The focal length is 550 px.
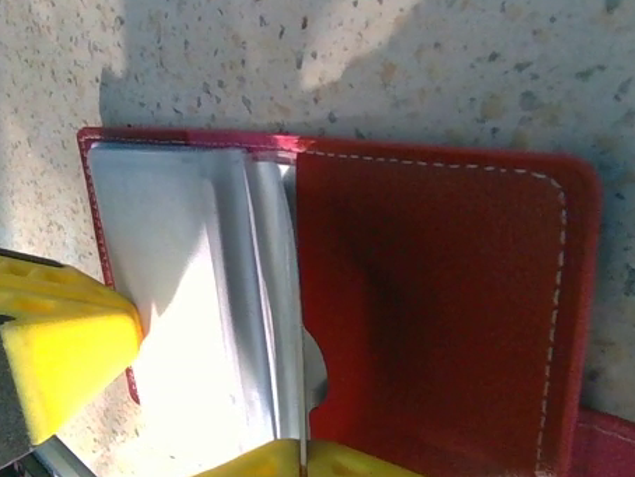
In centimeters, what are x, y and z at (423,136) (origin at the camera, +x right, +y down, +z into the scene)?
(1.8, -1.7, 9.6)

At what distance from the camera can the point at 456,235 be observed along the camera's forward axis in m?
0.09

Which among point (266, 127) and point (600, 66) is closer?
point (600, 66)

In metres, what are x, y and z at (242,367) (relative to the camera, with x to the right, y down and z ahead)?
(-0.019, 0.032, 0.135)

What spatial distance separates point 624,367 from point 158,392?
5.37 inches

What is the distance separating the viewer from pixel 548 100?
0.08 m

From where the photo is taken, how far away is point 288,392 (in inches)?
4.97

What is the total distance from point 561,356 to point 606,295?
0.44 inches

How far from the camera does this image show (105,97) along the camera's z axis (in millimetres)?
169

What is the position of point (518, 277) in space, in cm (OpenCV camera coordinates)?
(3.1, 0.6, 8.6)

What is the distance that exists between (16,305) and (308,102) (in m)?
0.10

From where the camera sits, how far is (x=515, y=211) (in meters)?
0.08

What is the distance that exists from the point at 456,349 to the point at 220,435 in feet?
0.28

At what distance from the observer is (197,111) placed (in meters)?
0.14

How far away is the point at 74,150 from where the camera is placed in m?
0.20

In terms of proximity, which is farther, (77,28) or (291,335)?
(77,28)

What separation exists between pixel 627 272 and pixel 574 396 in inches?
0.85

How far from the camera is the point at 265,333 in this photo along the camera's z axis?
0.13 metres

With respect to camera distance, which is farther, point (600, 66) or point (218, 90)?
point (218, 90)

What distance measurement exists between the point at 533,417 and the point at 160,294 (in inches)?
4.04

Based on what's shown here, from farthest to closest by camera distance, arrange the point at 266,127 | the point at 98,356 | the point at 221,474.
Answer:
the point at 98,356, the point at 266,127, the point at 221,474

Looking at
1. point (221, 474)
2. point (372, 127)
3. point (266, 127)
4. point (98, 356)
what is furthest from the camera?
point (98, 356)

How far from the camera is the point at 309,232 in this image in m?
0.11
